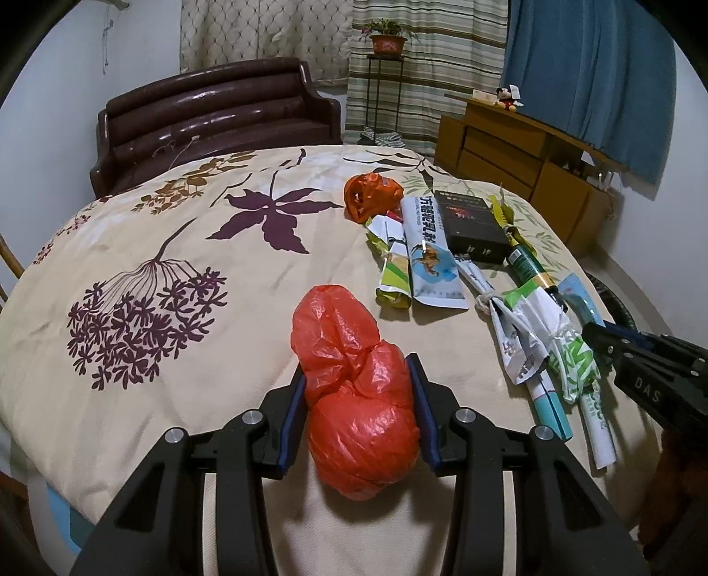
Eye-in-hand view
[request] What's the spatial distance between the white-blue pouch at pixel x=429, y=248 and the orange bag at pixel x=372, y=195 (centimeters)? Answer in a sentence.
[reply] From the white-blue pouch at pixel x=429, y=248 to the orange bag at pixel x=372, y=195 it is 8.2 cm.
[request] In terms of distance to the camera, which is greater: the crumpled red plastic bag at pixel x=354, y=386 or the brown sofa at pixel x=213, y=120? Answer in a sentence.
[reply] Out of the crumpled red plastic bag at pixel x=354, y=386 and the brown sofa at pixel x=213, y=120, the one further from the camera is the brown sofa.
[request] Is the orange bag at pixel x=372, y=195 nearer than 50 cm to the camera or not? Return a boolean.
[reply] true
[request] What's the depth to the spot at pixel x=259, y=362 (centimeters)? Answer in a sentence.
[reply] The z-distance from the camera to the spot at pixel x=259, y=362 is 13.5 cm.
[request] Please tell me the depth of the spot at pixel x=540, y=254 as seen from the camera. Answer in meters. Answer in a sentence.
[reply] From the viewpoint of this photo, the spot at pixel x=540, y=254 is 0.221 m away.
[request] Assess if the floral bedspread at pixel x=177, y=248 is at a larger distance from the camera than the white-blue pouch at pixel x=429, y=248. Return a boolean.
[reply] true
